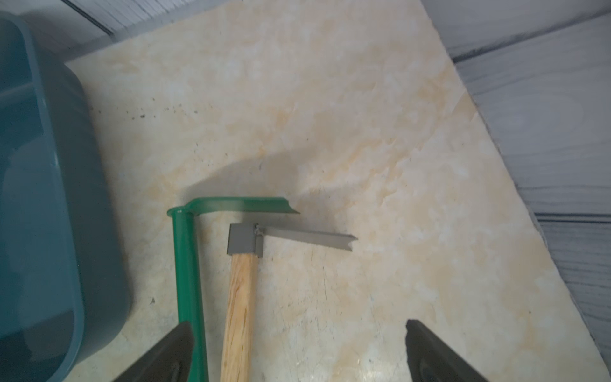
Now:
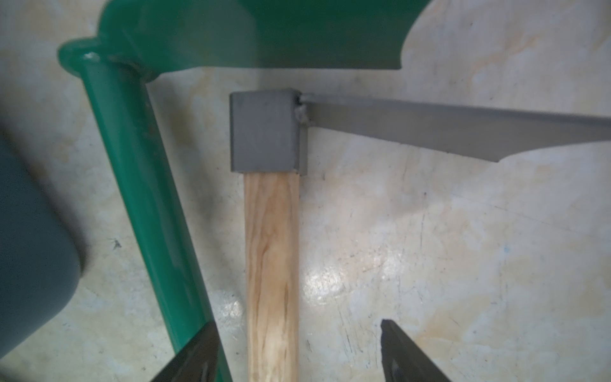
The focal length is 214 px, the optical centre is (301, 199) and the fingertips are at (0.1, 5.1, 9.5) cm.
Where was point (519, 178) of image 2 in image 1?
[366, 259]
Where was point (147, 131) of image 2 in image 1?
[192, 238]
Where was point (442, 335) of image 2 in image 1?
[350, 364]
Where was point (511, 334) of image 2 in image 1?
[392, 361]
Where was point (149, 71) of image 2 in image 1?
[197, 213]
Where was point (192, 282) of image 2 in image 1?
[199, 321]
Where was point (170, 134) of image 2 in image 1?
[199, 238]
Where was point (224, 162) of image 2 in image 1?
[223, 252]
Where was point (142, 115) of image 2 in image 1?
[191, 231]
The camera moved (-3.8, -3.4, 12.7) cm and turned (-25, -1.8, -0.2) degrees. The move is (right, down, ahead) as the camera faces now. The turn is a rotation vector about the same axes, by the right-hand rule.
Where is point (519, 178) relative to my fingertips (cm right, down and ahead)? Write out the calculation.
Same point in image 1: (366, 259)
Lens distortion: small
With the camera's turn undone = (366, 259) rotated by (25, 1.8, 0.2) degrees = (372, 164)
Shift in x = 372 − 519 = -147 px
Pixels from centre = 372 − 301 = 71 px
Depth = (focal length × move right − pixels from centre × move ahead) ÷ shift = (214 × (-3.8) − 71 × 12.7) ÷ (-147) = (-813.2 − 901.7) ÷ (-147) = -1714.9 ÷ (-147) = 11.7 cm
Right of the camera = (x − centre x) × depth ÷ focal length = (519 − 301) × 11.7 ÷ 214 = 11.9 cm
Down from the camera = (y − centre y) × depth ÷ focal length = (178 − 199) × 11.7 ÷ 214 = -1.1 cm
Offset = (right, down, depth) − fingertips = (11.9, -1.1, 11.7) − (0.1, 5.1, 9.5) = (11.8, -6.2, 2.2) cm
Between the fingers? no
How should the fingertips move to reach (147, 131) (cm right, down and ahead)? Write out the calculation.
Same point in image 1: (192, 238)
Lens distortion: small
With the camera's turn undone = (192, 238) rotated by (25, 1.8, 0.2) degrees = (199, 143)
Shift in x = 199 − 147 = 52 px
Pixels from centre = 199 − 301 = -102 px
Depth = (focal length × move right − pixels from centre × move ahead) ÷ shift = (214 × (-3.8) − (-102) × 12.7) ÷ 52 = (-813.2 − (-1295.4)) ÷ 52 = 482.2 ÷ 52 = 9.3 cm
Right of the camera ≈ -6.7 cm
Down from the camera ≈ -2.8 cm
Offset = (right, down, depth) − fingertips = (-6.7, -2.8, 9.3) − (0.1, 5.1, 9.5) = (-6.8, -7.9, -0.2) cm
Between the fingers? no
